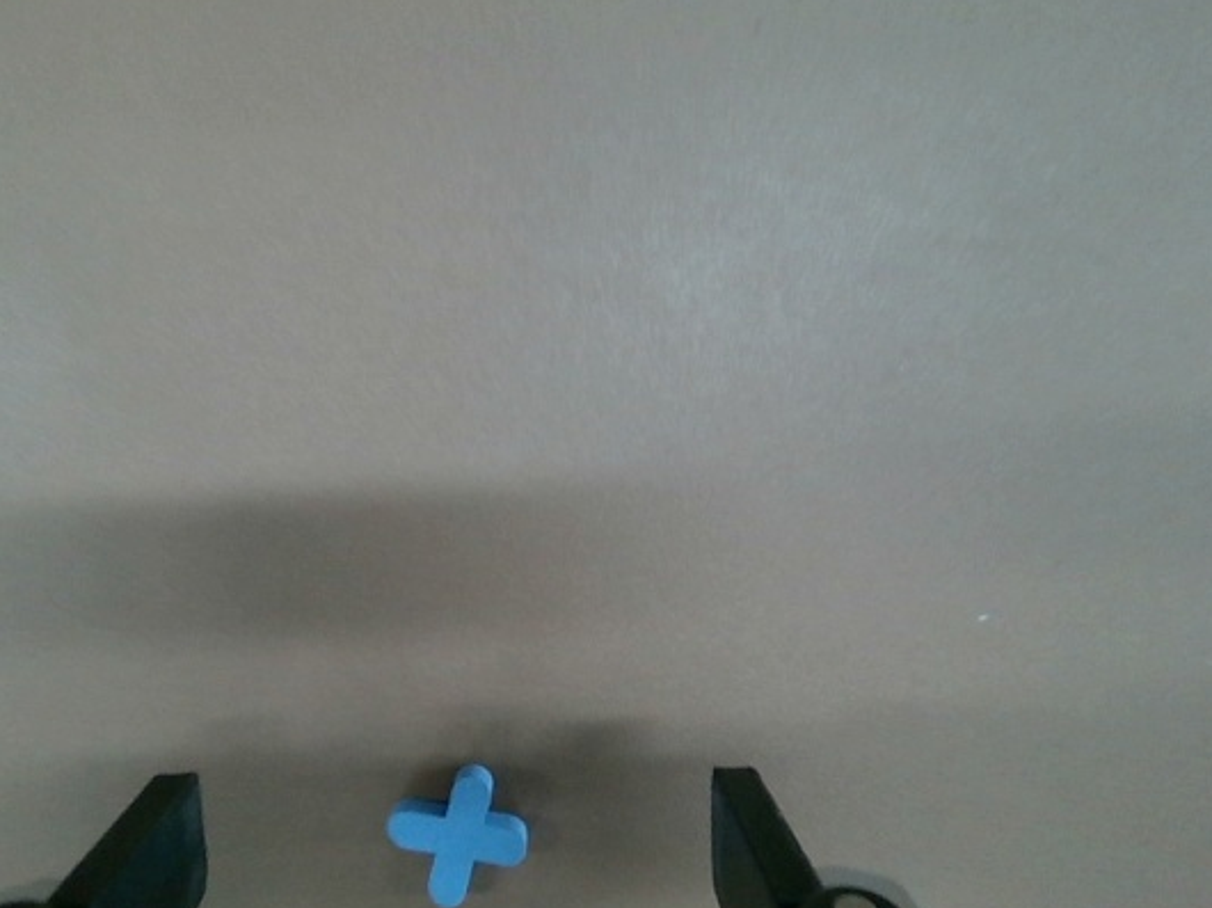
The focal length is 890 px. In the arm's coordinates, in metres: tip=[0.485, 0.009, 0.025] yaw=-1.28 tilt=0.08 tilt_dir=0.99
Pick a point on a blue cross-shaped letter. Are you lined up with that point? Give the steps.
Blue cross-shaped letter: pixel (467, 835)
Where the gripper would land: (472, 732)
Error right in the picture ≈ -0.001 m
Error up in the picture ≈ -0.020 m
Picture right, in the arm's axes = (cos(yaw), sin(yaw)) = (cos(-1.28), sin(-1.28)) = (0.287, -0.958)
Picture up, in the arm's axes = (-sin(yaw), cos(yaw)) = (0.958, 0.287)
Move = error right × picture right + error up × picture up = -0.001 × (0.287, -0.958) + (-0.020) × (0.958, 0.287) = (-0.019, -0.005) m
Goal = tip + move = (0.485, 0.009) + (-0.019, -0.005) = (0.466, 0.004) m
Distance to move = √((-0.019)² + (-0.005)²) = 0.01965 m
Lined up (within 0.02 m)? 0.01965 < 0.02, so yes
